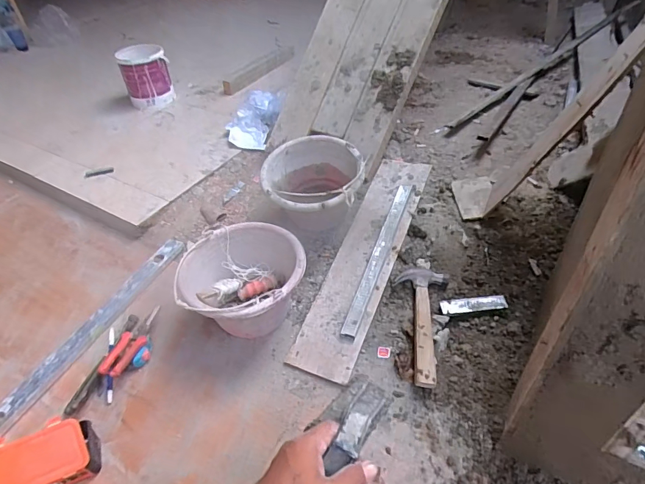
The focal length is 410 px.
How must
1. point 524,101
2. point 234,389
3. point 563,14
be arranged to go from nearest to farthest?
point 234,389, point 524,101, point 563,14

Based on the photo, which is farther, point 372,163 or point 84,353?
point 372,163

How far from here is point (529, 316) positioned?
0.847 metres

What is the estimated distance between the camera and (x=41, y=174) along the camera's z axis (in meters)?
1.293

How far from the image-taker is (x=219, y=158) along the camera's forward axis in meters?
1.334

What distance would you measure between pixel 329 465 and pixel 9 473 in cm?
50.9

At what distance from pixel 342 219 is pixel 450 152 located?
44.9 cm

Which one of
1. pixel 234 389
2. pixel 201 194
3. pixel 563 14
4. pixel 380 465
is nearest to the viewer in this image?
pixel 380 465

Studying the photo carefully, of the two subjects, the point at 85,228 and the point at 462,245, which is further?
the point at 85,228

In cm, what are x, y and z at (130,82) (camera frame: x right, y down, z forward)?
(-71.2, -59.0, 151.9)

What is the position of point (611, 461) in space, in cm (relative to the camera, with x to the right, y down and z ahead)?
(39.7, 30.2, 56.3)

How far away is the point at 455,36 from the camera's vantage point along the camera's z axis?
200.6 centimetres

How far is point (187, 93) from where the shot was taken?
172.1cm

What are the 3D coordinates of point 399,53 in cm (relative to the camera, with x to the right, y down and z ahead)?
(21.4, -52.8, 115.0)

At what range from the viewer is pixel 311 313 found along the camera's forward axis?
0.881 meters

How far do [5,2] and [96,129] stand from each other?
137.9cm

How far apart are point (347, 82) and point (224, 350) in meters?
0.816

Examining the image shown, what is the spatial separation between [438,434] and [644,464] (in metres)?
0.287

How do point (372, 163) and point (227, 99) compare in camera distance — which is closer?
point (372, 163)

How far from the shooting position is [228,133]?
1404 millimetres

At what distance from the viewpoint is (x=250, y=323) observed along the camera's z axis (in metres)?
0.867

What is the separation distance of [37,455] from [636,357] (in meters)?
0.818

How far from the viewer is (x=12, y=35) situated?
2195 mm
